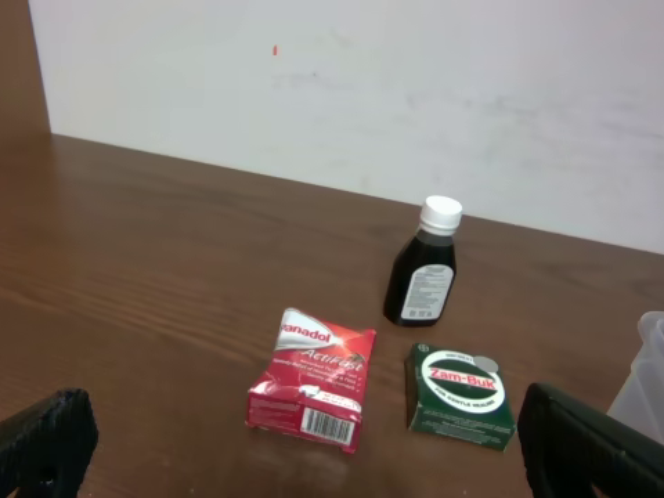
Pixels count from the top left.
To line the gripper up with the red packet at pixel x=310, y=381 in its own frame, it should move 8 mm right and 121 mm down.
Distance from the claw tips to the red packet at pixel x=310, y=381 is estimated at 185 mm.
